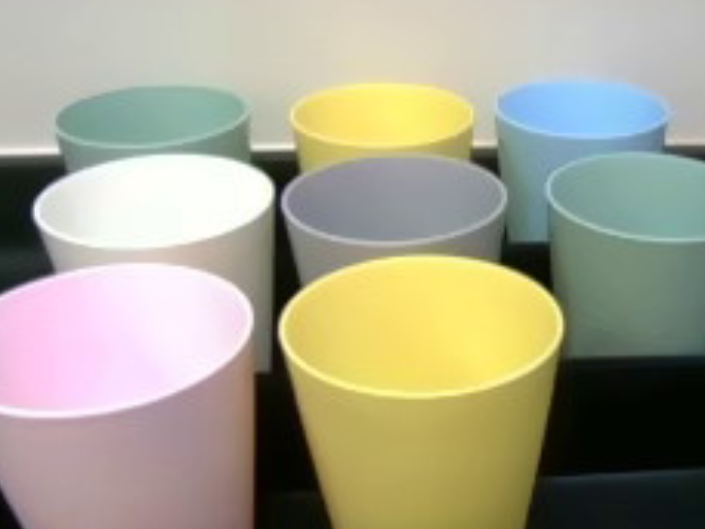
I'd like the distance from the camera to pixel (530, 236).
Approx. 41.9 cm.
What's the camera depth reading for pixel (579, 437)?
Approx. 32.9 cm.
Find which of pixel (320, 75) and pixel (502, 143) lies farther from the camera.
Pixel (320, 75).
Work out how far pixel (508, 72) is from the camera's viewpoint.
Approx. 47.1 cm.
Give me the range from the camera to pixel (75, 134).
Approx. 43.7 cm.
I need the actual distance from pixel (579, 437) to pixel (508, 72), not the on-screen one.
Approx. 20.5 cm.
What distance separates pixel (378, 134) from the camera?
Approx. 43.1 cm.
